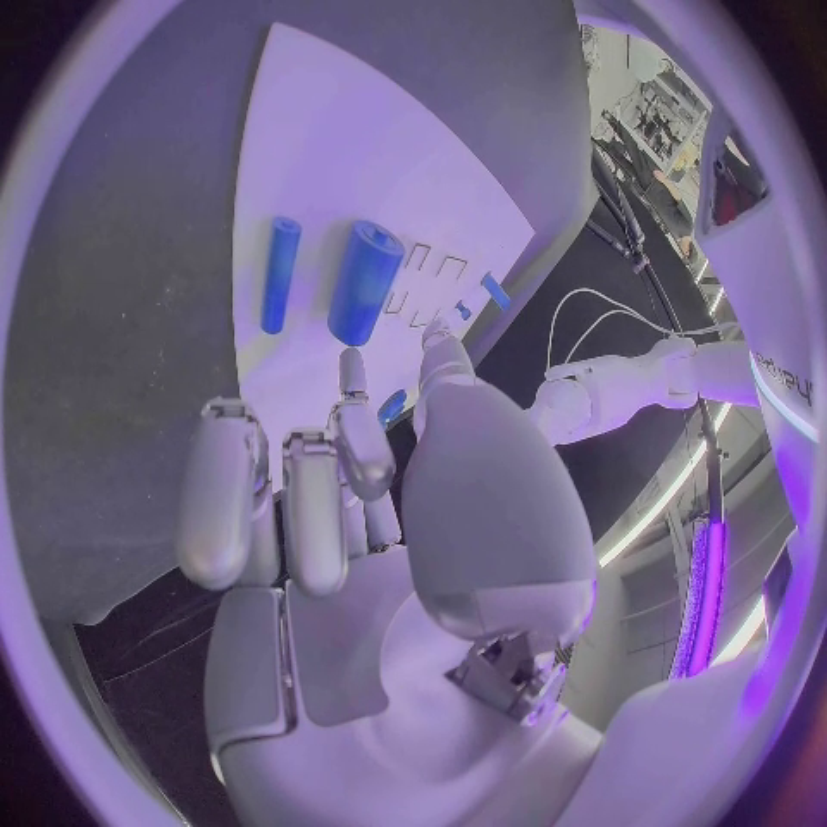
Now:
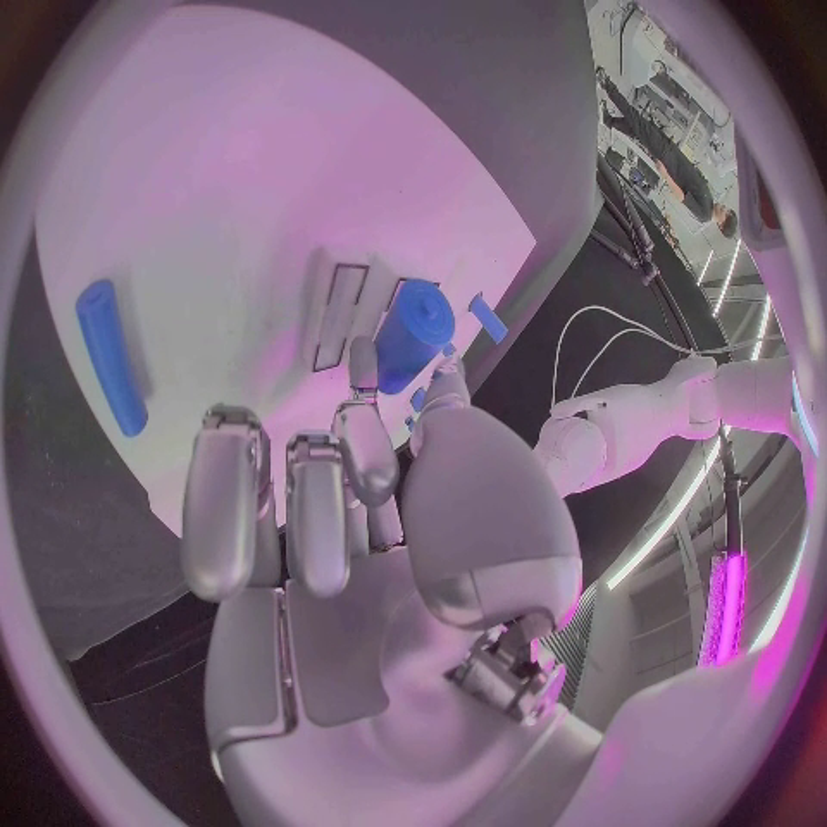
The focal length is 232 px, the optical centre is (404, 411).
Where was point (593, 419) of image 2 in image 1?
[580, 381]
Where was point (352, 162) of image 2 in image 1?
[428, 184]
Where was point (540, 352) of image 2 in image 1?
[537, 328]
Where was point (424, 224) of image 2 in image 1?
[459, 221]
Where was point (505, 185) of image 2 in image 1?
[512, 193]
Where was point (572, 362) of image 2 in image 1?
[566, 335]
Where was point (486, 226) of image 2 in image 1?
[497, 222]
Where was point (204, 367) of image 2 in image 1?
[320, 298]
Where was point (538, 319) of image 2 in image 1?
[536, 298]
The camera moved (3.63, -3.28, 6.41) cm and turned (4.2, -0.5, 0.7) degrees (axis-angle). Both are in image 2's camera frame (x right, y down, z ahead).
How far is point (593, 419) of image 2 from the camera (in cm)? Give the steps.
Match in image 1: (580, 381)
Lens distortion: too large to triangulate
Estimated depth ~ 26.1 cm
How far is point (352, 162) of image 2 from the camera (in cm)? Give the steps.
Match in image 1: (428, 184)
Lens distortion: too large to triangulate
Estimated depth ~ 7.0 cm
